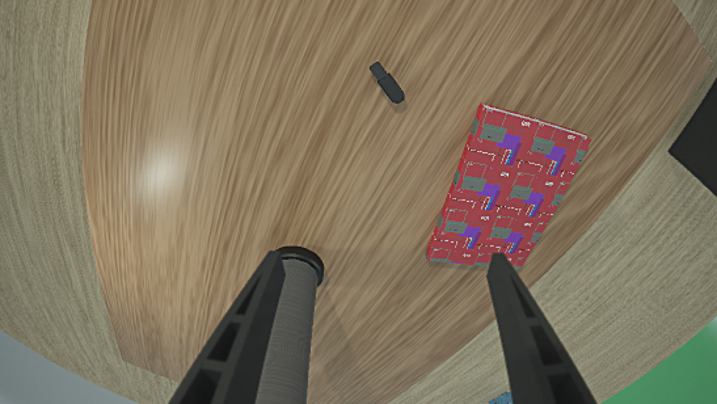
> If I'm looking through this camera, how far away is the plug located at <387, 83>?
It's roughly 13.9 in from the lens.
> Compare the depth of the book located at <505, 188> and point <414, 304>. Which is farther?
Point <414, 304> is the farther one.
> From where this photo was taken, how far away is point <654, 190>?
Point <654, 190> sits about 49.5 in away.
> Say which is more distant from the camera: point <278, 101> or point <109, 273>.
That would be point <109, 273>.
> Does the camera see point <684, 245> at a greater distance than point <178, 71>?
Yes.
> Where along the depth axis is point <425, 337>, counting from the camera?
Around 26.0 in.
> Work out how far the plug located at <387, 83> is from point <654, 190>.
Around 66.6 in.
